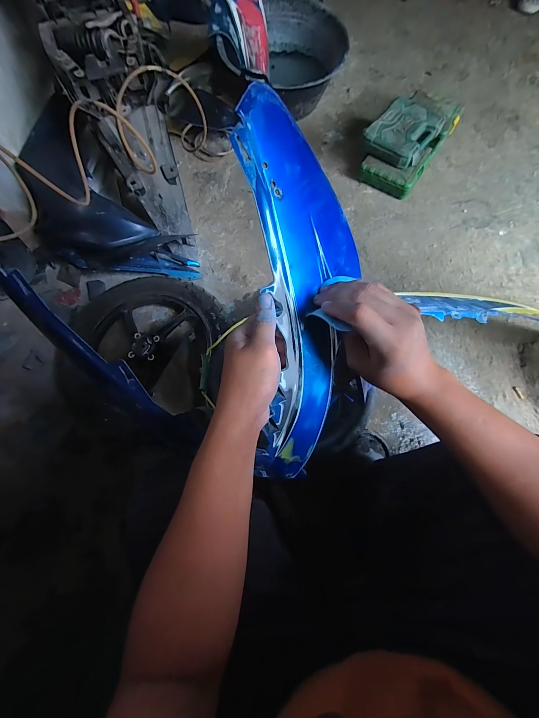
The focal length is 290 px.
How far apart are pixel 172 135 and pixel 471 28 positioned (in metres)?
1.494

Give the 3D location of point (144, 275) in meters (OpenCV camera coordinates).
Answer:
(-0.410, -0.274, 0.956)

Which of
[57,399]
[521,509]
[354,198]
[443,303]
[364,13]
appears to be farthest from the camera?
[364,13]

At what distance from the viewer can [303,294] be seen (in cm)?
30.3

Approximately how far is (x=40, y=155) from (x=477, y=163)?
4.874 ft

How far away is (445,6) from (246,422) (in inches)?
88.20

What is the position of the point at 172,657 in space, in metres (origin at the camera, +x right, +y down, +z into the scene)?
(-0.078, 0.239, 0.234)

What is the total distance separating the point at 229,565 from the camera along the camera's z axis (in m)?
0.267

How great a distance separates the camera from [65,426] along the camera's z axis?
836mm

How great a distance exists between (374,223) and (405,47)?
1.038 metres

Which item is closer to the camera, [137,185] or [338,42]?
[137,185]

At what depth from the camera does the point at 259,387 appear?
26.2cm

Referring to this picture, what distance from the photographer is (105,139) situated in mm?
757

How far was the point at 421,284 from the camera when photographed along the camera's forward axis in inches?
37.12

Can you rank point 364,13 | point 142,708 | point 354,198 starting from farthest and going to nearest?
point 364,13 → point 354,198 → point 142,708

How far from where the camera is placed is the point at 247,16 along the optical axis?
1015 mm

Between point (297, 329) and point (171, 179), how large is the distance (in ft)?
2.622

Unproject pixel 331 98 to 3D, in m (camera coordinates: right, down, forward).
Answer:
(0.267, -1.113, 1.251)

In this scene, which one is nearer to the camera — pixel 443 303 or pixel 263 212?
pixel 263 212

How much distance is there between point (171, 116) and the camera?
121.2 cm

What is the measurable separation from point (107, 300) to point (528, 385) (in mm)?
1237

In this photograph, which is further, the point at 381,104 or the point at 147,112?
the point at 381,104

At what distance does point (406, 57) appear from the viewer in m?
1.332
